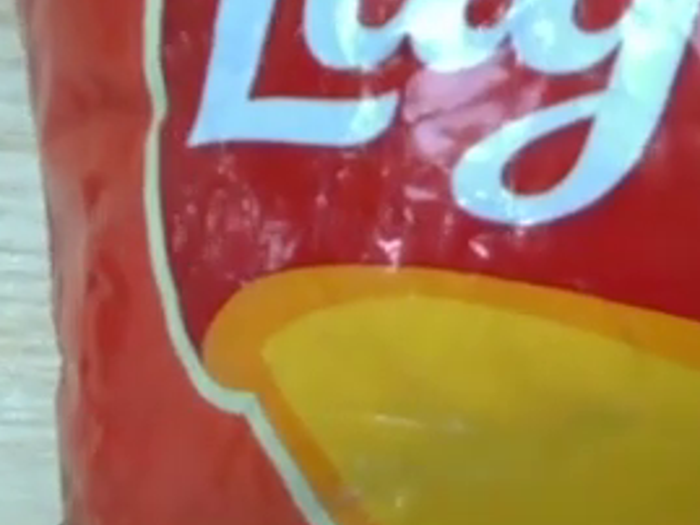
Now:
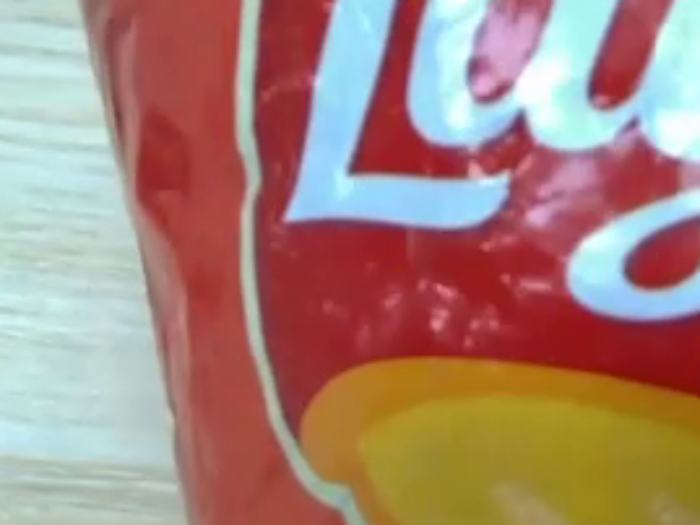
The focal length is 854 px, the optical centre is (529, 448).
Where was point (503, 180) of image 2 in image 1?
moved
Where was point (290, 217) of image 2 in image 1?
moved
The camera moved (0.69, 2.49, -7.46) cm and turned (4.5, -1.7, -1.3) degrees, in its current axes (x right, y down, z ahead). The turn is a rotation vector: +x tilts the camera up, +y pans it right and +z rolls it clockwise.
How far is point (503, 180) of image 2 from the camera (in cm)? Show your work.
In image 1: it moved, so can't triangulate
Depth by eye: about 4.9 cm
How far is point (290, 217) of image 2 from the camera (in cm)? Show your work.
In image 1: it moved, so can't triangulate
Depth by eye: about 5.3 cm
